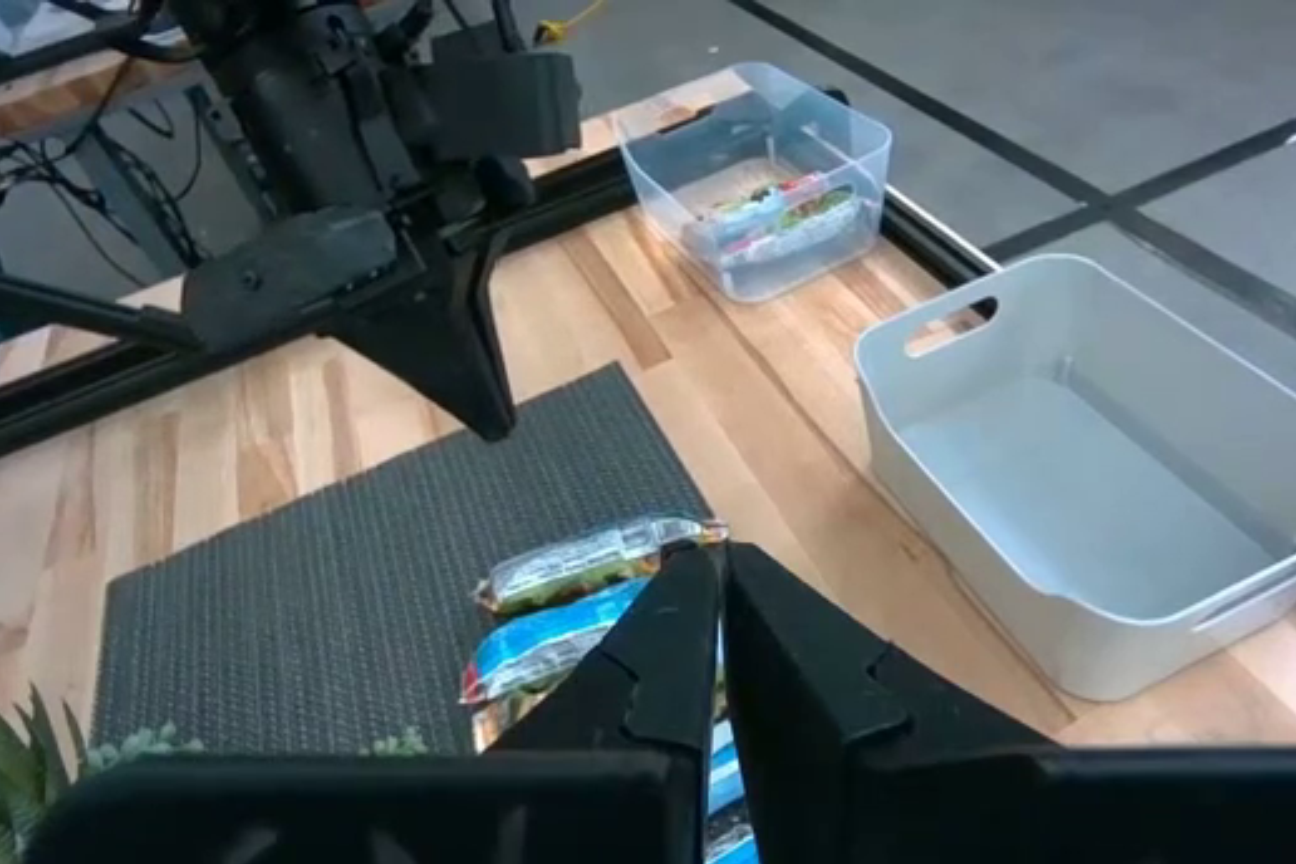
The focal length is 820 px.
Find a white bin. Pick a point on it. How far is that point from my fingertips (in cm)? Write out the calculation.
Where the fingertips would meet: at (730, 583), depth ≈ 10.9 cm
White bin: at (1141, 493), depth ≈ 40.8 cm
Ahead = object depth - fingertip depth = 40.8 - 10.9 = 29.9 cm
Right of the fingertips ≈ 23.6 cm
Down from the fingertips ≈ 0.7 cm
Total distance = √(ahead² + right² + down²) = √(29.9² + 23.6² + 0.7²) = 38.1 cm
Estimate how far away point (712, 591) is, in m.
0.089
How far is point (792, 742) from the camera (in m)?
0.074
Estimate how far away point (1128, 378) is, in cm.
42.0
